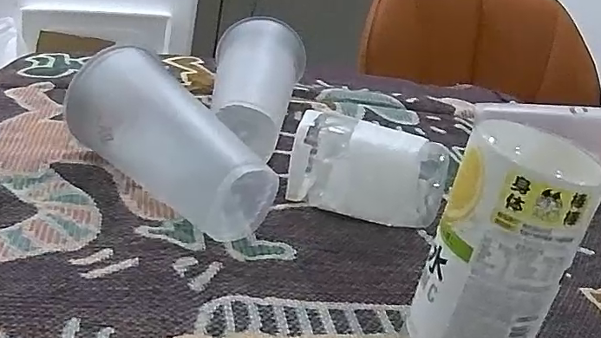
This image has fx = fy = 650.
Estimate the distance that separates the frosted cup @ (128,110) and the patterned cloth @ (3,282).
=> Approx. 14.1 centimetres
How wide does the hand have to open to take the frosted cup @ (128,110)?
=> Approx. 6.4 centimetres
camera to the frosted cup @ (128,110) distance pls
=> Approx. 39.0 centimetres
